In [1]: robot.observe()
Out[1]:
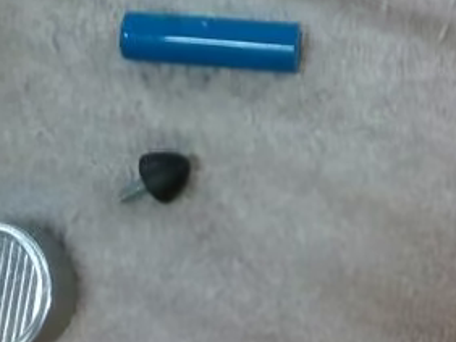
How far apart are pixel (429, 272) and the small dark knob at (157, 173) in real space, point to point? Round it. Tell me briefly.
I'd say 10 centimeters.

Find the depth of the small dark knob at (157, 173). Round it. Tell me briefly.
Its depth is about 35 centimeters.

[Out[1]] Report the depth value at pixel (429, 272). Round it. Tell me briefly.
Close to 35 centimeters.

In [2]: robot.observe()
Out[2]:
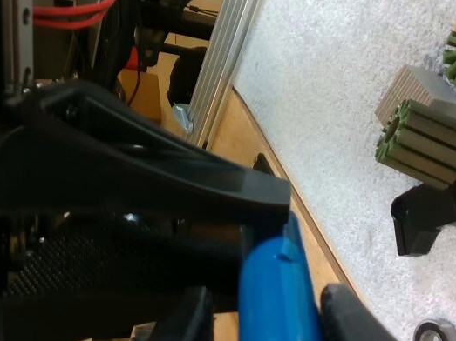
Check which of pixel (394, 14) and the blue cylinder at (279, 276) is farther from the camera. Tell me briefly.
Pixel (394, 14) is the more distant one.

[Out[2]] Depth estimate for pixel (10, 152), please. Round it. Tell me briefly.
About 13 centimeters.

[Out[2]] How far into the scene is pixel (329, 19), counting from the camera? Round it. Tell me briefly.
Looks like 48 centimeters.

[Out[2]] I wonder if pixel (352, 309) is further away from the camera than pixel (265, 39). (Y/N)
N

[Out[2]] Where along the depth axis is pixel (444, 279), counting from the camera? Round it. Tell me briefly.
Estimated at 33 centimeters.

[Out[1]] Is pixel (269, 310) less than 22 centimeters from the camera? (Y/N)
N

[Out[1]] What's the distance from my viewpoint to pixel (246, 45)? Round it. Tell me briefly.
The depth is 35 centimeters.

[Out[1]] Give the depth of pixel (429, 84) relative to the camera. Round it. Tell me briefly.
I'd estimate 35 centimeters.

